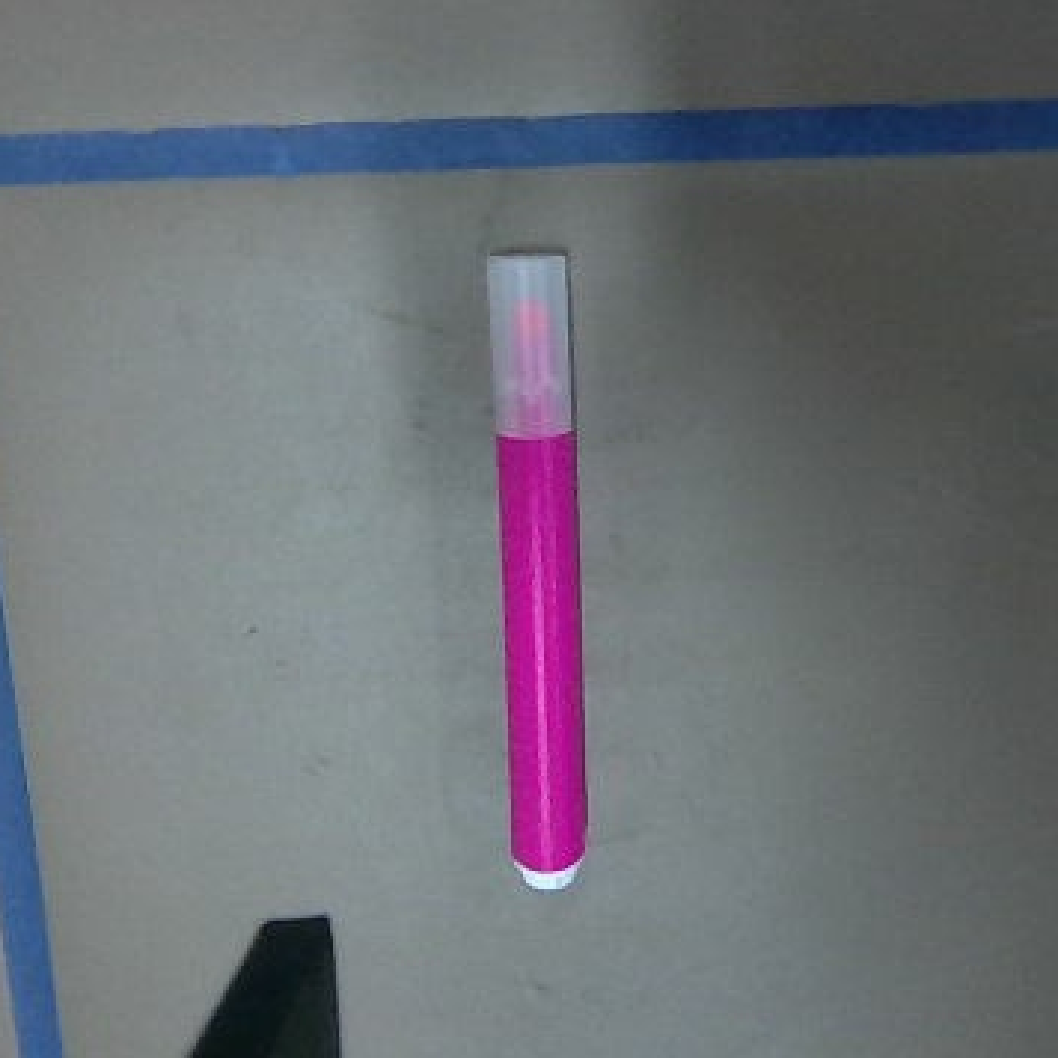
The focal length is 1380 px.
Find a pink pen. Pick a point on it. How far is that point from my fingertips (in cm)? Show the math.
Where the fingertips would meet: pixel (747, 942), depth ≈ 16.0 cm
Pink pen: pixel (524, 280), depth ≈ 27.2 cm
Ahead = object depth − fingertip depth = 27.2 − 16.0 = 11.2 cm
Right of the fingertips ≈ -3.5 cm
Down from the fingertips ≈ -9.1 cm
Total distance = √(ahead² + right² + down²) = √(11.2² + (-3.5)² + (-9.1)²) = 14.8 cm
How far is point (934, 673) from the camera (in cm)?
29.6
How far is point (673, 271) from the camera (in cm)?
27.9
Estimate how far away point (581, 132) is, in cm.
27.3
